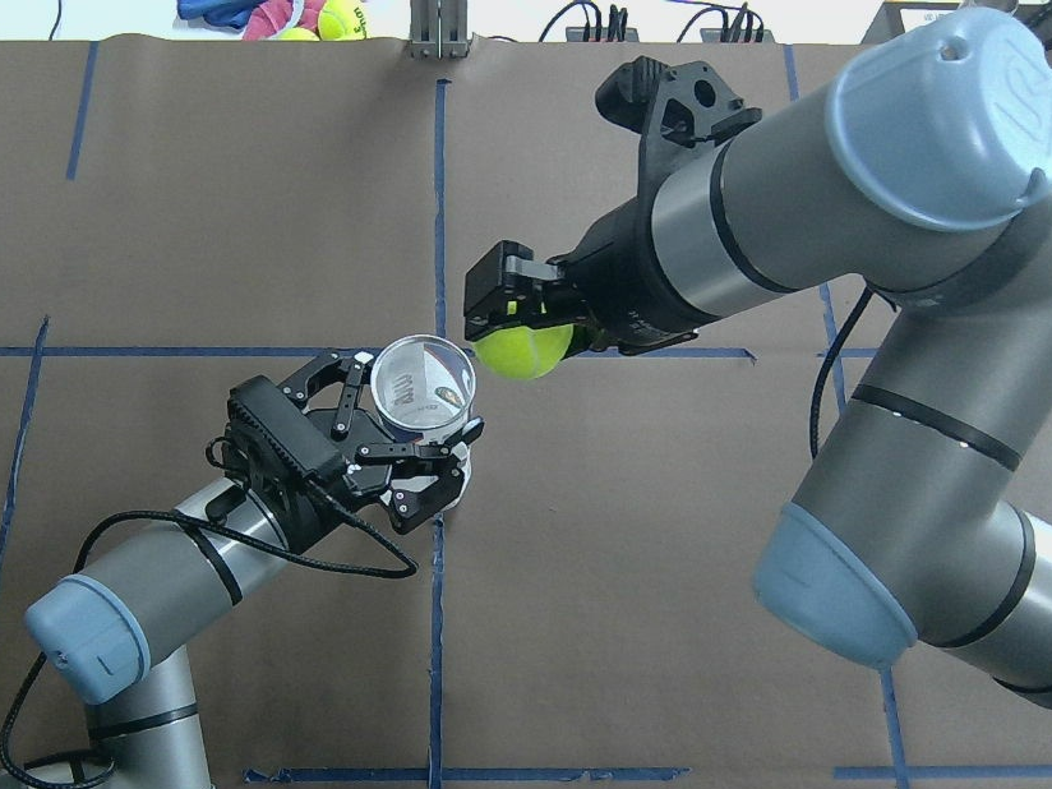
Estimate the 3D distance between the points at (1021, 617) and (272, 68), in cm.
94.0
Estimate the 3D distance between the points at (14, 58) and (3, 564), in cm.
60.1
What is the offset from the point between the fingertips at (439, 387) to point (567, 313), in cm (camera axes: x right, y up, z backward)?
7.6, 2.7, 18.1
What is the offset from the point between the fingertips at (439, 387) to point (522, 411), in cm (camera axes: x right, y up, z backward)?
7.7, -0.8, -19.4
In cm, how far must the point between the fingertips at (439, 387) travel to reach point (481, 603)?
22.6
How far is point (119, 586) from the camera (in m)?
0.531
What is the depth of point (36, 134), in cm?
98.7
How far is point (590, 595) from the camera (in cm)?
81.4
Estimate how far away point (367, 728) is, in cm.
76.6
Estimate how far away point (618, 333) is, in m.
0.473
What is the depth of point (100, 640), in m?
0.520
